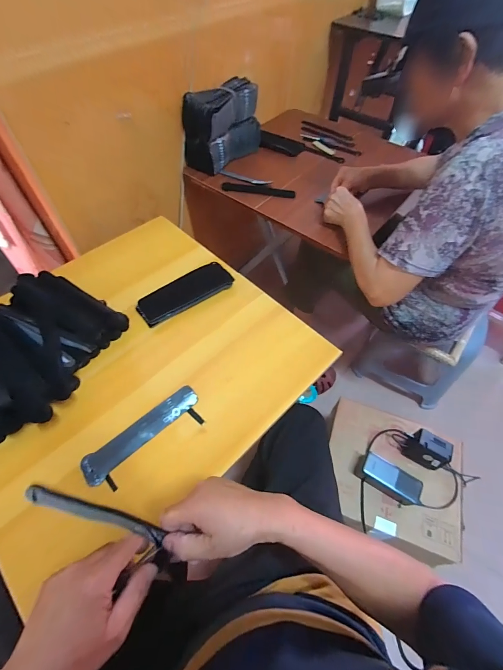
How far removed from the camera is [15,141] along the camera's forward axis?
588 millimetres

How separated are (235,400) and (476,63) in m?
0.655

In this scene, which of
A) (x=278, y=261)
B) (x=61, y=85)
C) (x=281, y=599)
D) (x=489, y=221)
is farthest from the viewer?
(x=278, y=261)

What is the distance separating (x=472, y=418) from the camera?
132.4 cm

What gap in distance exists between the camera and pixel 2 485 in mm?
444

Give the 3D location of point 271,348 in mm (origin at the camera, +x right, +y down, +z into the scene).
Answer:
(41, 27, 618)

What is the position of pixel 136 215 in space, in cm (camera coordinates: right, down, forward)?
(-32.8, -34.3, 88.2)

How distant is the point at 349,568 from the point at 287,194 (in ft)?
2.669

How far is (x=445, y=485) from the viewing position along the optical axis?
2.343 feet

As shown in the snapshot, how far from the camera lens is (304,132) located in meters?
1.015

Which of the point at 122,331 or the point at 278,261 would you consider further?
the point at 278,261

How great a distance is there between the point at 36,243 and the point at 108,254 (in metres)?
0.265

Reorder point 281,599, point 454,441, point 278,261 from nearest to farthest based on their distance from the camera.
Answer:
point 281,599
point 278,261
point 454,441

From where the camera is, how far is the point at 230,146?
0.879 metres

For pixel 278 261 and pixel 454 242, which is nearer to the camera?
pixel 454 242

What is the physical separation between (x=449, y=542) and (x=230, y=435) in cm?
56.1

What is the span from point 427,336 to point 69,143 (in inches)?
36.11

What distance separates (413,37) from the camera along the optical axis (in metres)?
0.528

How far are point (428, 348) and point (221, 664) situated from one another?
0.787 m

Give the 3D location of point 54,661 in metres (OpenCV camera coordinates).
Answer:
(-0.166, 0.275, 0.260)

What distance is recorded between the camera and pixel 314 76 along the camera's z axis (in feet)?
3.868

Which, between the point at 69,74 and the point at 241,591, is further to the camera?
the point at 69,74

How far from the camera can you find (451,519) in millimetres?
684
